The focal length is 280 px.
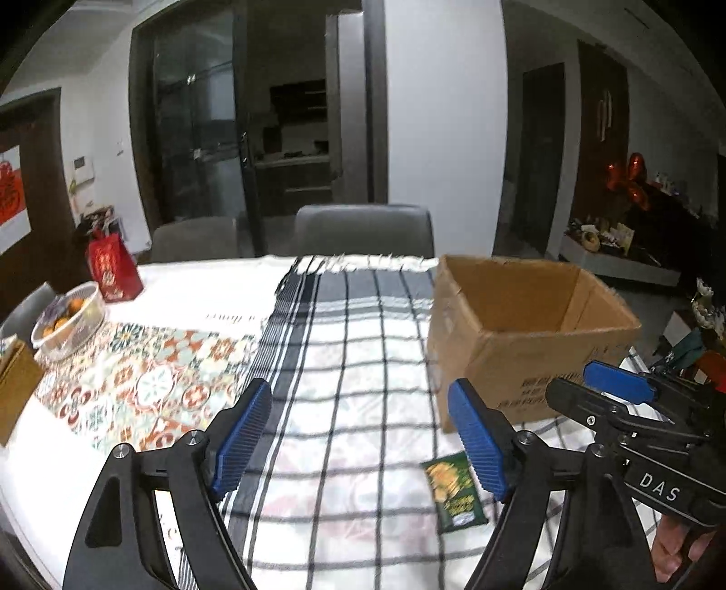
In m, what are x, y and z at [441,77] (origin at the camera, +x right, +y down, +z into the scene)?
(0.377, -1.066, 0.919)

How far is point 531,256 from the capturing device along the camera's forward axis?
2409 millimetres

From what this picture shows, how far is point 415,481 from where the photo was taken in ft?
0.802

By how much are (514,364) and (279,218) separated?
3.447 m

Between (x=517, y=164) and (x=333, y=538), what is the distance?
3811 mm

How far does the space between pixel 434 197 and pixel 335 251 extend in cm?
83.1

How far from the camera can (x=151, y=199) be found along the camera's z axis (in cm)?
137.6

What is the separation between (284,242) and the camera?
8.290 ft

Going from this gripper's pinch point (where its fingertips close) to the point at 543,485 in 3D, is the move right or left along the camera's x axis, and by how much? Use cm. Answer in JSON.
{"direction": "right", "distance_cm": 4.9}

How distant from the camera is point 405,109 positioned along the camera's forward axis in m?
1.037

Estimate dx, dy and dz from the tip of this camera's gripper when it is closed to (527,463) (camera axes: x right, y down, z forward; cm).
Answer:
(4.8, 0.9, -7.1)

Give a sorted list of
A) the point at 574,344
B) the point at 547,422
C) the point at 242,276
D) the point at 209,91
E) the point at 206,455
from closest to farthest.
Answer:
the point at 206,455, the point at 574,344, the point at 547,422, the point at 242,276, the point at 209,91

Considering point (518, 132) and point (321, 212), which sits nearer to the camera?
point (321, 212)

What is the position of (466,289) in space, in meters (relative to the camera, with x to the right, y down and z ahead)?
(0.136, -0.025, 0.338)

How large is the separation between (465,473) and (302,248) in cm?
63.2

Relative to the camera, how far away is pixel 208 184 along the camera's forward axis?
1.398 m

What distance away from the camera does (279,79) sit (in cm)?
244.3

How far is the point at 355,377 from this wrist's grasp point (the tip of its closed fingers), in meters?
0.243

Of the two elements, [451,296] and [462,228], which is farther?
[462,228]

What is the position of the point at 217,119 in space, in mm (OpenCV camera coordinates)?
(-806, -1073, 1157)

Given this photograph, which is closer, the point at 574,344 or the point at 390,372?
the point at 574,344

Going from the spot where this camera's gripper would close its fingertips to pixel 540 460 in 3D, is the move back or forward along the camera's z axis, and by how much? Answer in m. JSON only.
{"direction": "back", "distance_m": 0.071}

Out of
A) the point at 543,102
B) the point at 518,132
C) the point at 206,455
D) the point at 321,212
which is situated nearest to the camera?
the point at 206,455

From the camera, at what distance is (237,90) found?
1043 millimetres

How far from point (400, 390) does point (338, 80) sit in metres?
1.582

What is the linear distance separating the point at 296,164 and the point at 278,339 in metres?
3.141

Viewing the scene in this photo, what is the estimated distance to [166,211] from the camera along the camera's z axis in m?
1.494
